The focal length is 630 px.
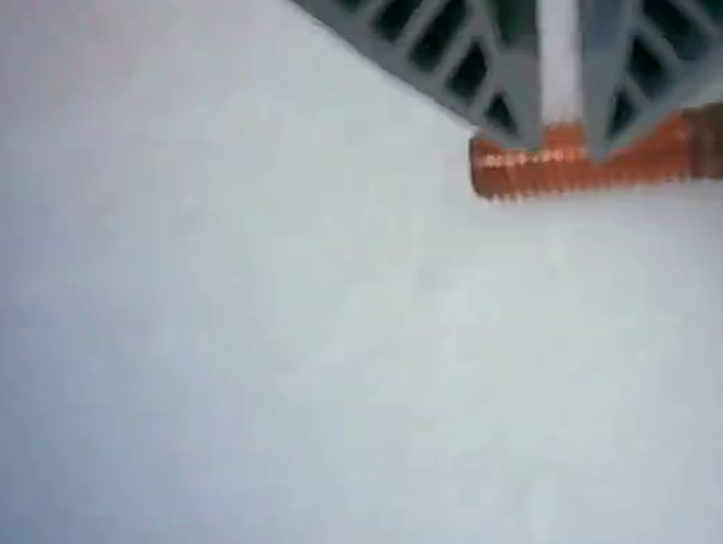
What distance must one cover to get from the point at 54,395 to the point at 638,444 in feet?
0.577

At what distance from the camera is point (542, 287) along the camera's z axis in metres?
0.203

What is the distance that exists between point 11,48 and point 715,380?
0.283m

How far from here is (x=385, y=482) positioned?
0.594 ft

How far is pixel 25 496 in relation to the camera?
0.185 metres

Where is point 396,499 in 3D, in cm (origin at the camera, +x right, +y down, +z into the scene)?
(1.0, 6.5, 17.9)

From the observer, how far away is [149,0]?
0.870 ft

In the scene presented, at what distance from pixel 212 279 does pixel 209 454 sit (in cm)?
5.7

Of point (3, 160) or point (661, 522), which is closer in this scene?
point (661, 522)

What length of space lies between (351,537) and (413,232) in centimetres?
9.7

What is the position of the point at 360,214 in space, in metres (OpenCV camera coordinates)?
(0.000, -0.020, 0.219)

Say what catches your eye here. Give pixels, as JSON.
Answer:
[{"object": "bolt", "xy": [577, 165]}]

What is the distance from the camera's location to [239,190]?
226 mm

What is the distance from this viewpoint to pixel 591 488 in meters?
0.177

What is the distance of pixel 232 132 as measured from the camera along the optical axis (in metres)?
0.236

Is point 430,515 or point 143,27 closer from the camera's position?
point 430,515

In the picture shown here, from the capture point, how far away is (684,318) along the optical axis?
0.195 m
